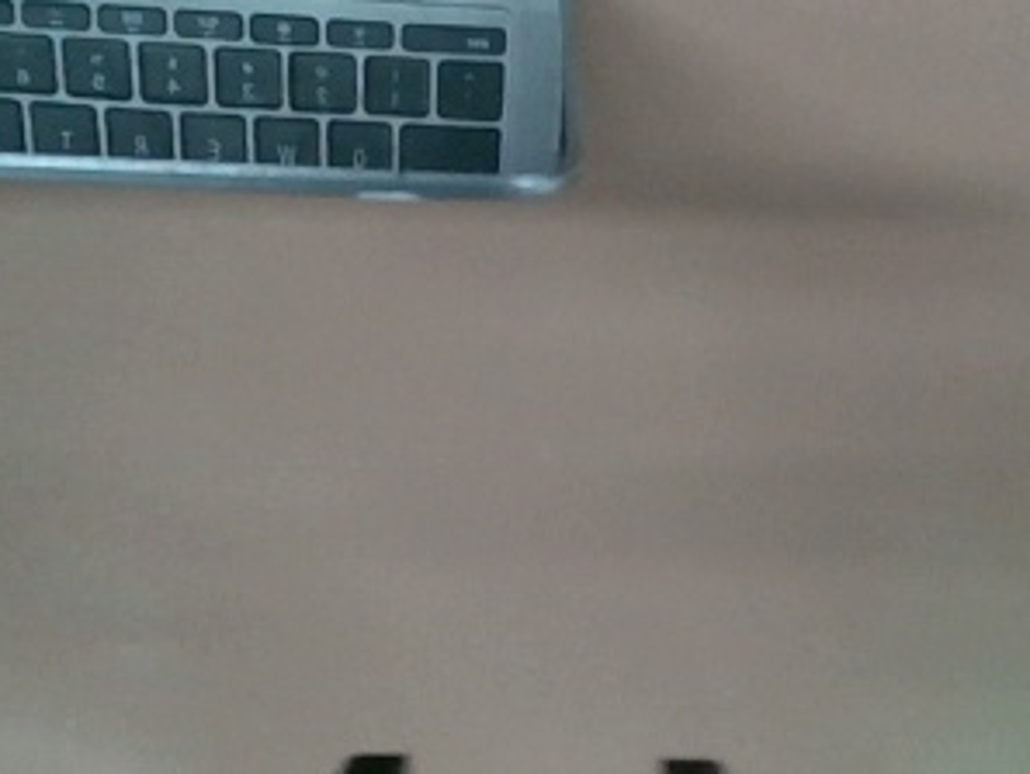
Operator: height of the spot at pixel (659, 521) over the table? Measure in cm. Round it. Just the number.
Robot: 0
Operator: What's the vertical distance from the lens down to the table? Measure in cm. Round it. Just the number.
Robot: 36
